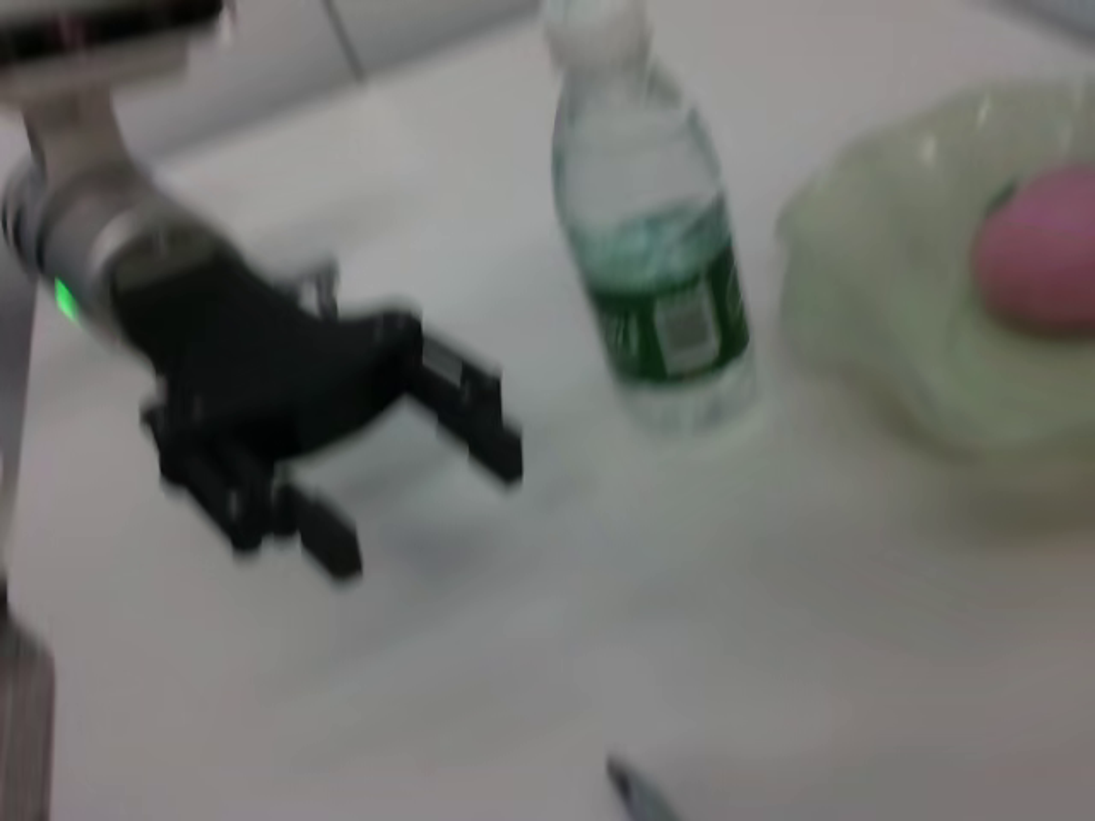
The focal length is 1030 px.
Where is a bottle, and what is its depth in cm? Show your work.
Location: (640, 200)
Edges: (564, 226), (725, 196)
Size in pixels = √((725 - 564)² + (226 - 196)²) = 164 px
Actual size ≈ 5.7 cm
Distance = focal length × actual size / size in pixels = 1030 × 5.7 / 164 = 35.8 cm
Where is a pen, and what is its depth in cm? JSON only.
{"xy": [644, 794], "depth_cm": 30.3}
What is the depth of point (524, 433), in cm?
43.8
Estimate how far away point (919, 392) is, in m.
0.363
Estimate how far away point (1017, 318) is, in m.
0.396
